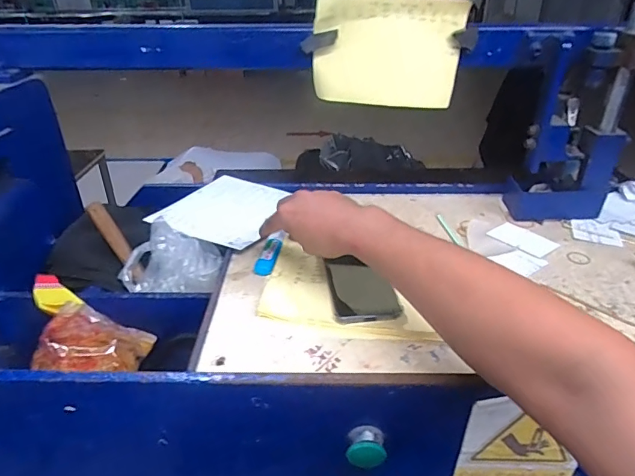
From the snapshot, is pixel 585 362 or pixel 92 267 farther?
pixel 92 267

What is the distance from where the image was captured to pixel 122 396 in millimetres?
448

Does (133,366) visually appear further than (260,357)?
Yes

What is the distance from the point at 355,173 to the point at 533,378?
74.87 inches

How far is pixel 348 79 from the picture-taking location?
26.58 inches

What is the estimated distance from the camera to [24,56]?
0.719 meters

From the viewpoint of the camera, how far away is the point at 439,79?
0.671 meters

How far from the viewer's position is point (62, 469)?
520 mm

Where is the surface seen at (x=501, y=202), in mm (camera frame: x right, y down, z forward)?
(305, -58, 757)

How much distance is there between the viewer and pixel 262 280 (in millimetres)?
579

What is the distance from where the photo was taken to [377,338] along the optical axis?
0.494 m

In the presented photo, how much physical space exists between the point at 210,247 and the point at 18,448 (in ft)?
1.018

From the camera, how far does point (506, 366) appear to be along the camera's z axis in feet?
1.133

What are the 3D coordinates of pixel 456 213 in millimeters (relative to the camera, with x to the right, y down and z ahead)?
(225, -39, 735)

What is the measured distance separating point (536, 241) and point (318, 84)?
395 mm

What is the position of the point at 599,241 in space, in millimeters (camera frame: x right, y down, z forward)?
(414, 5, 670)

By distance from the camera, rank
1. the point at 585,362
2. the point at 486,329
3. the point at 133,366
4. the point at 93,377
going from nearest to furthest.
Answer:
the point at 585,362
the point at 486,329
the point at 93,377
the point at 133,366

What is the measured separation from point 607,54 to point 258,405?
59.1 centimetres

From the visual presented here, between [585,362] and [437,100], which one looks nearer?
[585,362]

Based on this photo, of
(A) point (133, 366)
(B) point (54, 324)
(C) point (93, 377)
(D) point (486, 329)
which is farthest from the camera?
(A) point (133, 366)

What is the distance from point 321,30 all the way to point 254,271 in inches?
13.69

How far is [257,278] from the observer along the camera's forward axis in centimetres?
58.2

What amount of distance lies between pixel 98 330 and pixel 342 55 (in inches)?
19.51
